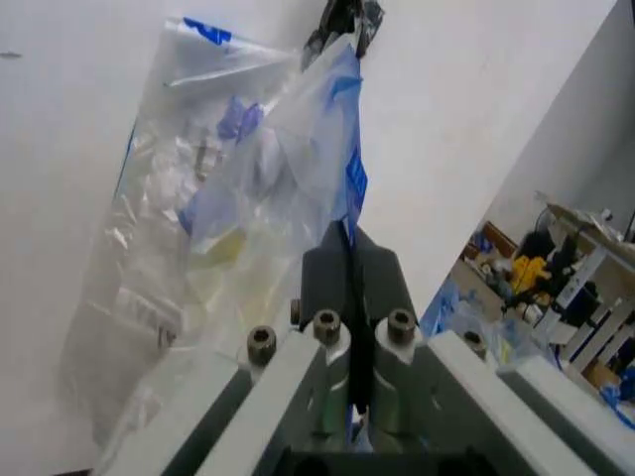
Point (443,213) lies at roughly 0.612 meters from the camera.
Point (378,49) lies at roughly 0.383 meters from the camera.
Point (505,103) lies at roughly 0.551 meters from the camera.
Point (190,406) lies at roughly 0.064 meters from the camera.
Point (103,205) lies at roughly 0.310 meters from the camera.
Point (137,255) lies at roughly 0.307 meters from the camera.
